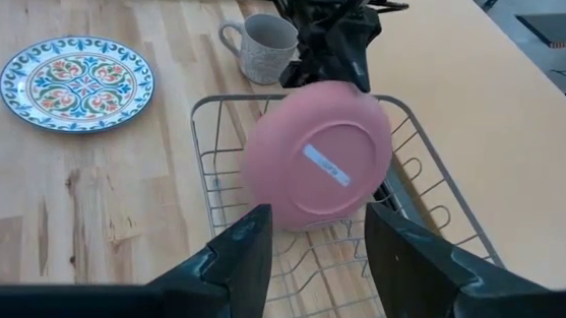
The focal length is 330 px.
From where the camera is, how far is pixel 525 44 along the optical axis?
9.367 ft

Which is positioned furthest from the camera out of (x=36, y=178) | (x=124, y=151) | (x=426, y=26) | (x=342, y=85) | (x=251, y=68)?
(x=426, y=26)

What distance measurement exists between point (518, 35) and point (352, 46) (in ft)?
11.134

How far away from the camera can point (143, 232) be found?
43.1cm

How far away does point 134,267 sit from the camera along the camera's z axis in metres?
0.404

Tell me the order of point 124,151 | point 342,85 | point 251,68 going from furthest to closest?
point 251,68
point 124,151
point 342,85

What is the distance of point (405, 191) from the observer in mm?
589

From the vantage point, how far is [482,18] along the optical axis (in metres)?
1.120

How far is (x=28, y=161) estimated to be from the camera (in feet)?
1.460

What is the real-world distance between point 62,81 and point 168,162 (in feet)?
0.712

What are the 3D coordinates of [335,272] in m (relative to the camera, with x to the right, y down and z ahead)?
(0.075, 0.163, 0.468)

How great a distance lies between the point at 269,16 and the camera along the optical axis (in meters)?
0.621

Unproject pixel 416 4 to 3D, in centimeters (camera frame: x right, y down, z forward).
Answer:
(41.7, -48.3, 103.6)

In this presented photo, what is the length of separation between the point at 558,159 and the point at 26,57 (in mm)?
1097

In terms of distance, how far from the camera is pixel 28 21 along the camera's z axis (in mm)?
583

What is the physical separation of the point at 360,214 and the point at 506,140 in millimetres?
471

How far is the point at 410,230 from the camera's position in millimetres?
83

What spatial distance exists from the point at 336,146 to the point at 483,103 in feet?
2.057

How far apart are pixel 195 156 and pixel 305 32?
0.817 ft

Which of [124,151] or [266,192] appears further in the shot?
[124,151]

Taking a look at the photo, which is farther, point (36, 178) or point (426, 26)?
point (426, 26)

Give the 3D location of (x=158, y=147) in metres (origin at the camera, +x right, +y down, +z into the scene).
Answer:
(-0.190, -0.017, 0.508)

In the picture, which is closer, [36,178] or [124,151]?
[36,178]
